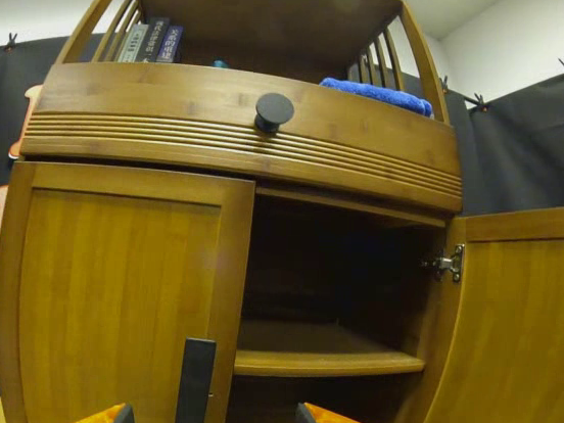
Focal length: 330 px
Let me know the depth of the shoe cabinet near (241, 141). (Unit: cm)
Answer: Roughly 34.8 cm.
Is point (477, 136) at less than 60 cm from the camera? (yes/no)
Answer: No.
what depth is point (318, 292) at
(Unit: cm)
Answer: 70.4 cm, roughly.
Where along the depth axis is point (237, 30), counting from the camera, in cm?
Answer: Around 72.9 cm.
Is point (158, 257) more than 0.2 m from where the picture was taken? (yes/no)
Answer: Yes.
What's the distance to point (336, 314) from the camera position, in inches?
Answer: Roughly 27.5 in from the viewpoint.
